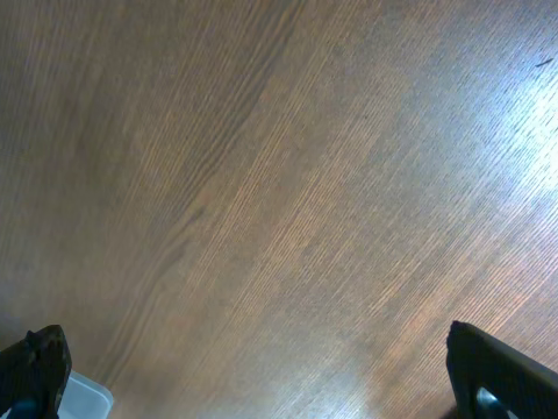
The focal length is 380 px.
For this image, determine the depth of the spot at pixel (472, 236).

0.33 metres.

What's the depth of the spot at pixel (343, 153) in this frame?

Looks like 0.32 metres.

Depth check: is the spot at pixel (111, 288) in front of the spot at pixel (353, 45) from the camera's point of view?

Nope

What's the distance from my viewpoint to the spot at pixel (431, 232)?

Roughly 0.33 metres.

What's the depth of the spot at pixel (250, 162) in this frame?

Approximately 0.33 metres.

